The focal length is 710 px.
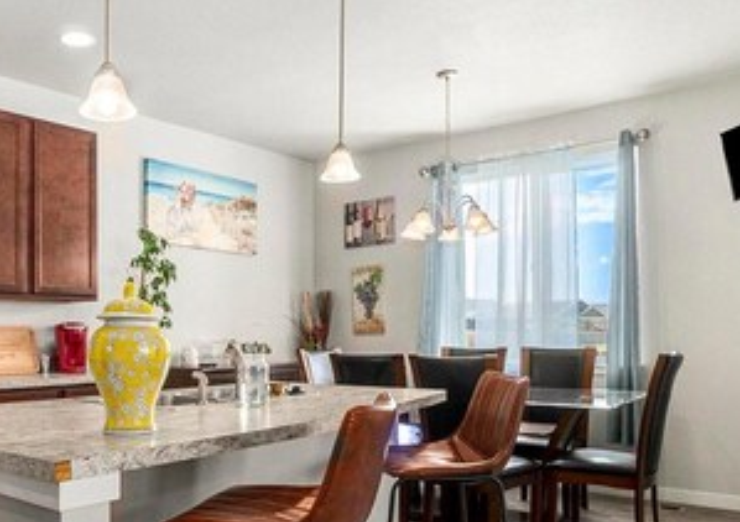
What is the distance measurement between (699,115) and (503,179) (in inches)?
48.8

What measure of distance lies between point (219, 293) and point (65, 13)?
2.69 m

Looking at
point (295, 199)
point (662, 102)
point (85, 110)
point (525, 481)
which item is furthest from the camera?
point (295, 199)

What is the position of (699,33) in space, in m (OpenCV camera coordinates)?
(1.63, -1.13, 4.43)

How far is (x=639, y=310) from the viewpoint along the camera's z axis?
5242 millimetres

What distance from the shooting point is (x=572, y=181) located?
5.64 meters

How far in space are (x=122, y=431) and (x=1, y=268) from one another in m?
2.77

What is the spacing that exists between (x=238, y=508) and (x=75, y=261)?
3063 mm

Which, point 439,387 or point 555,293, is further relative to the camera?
point 555,293

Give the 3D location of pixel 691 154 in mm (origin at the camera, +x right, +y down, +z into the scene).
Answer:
(1979, -620, 5335)

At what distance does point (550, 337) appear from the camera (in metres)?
5.53

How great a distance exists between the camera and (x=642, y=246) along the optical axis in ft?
17.5

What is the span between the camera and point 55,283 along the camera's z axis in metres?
4.06

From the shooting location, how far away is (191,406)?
6.73ft

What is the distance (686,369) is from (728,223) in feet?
3.12

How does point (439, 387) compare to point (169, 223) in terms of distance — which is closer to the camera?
point (439, 387)

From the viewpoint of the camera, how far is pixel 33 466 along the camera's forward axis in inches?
45.3

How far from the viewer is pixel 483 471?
83.8 inches

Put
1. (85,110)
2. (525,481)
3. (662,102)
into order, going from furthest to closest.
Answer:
(662,102), (525,481), (85,110)

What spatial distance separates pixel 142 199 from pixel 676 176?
359 centimetres

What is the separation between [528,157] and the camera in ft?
19.0

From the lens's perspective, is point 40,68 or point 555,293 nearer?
point 40,68

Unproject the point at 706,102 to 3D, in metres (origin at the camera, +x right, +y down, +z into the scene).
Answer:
(2.03, -0.93, 5.32)
